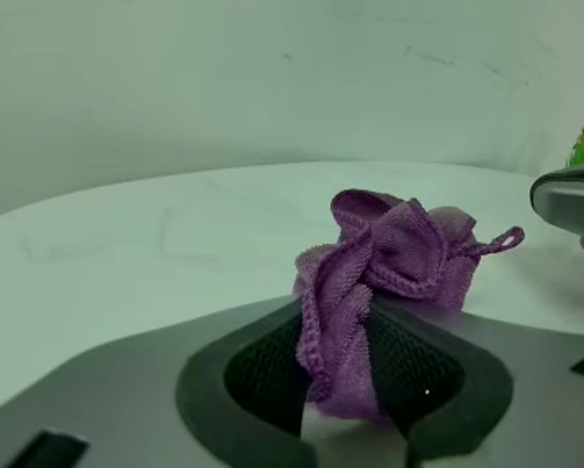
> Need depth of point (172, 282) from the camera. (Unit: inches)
5.6 in or so.
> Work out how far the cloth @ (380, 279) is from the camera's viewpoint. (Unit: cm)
The depth is 10.5 cm.
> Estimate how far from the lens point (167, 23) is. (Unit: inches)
It's about 7.4 in away.
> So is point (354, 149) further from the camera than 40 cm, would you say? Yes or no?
no
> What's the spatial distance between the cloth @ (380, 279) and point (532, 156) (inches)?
24.1 in
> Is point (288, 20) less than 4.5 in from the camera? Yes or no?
no
